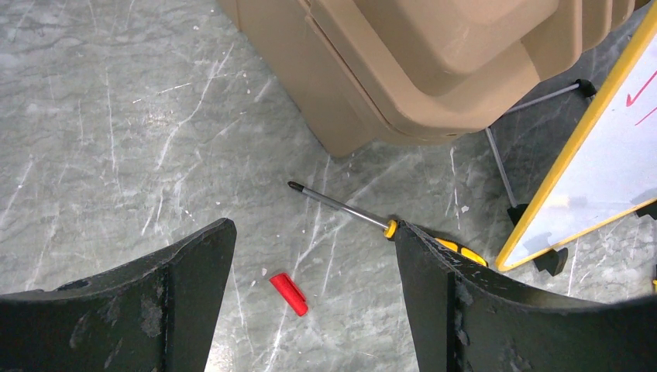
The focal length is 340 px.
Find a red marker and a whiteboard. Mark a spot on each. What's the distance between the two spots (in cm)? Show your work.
Red marker: pixel (286, 287), depth ≈ 28.6 cm
Whiteboard: pixel (598, 185), depth ≈ 25.5 cm
Difference across the image ≈ 25.9 cm
Depth difference = 28.6 - 25.5 = 3.1 cm
Total distance = √(difference across the image² + depth difference²) = √(25.9² + 3.1²) = 26.1 cm
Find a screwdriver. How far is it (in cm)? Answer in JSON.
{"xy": [295, 185], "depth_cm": 30.0}
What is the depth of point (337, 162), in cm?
31.5
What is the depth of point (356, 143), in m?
0.249
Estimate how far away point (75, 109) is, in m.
0.275
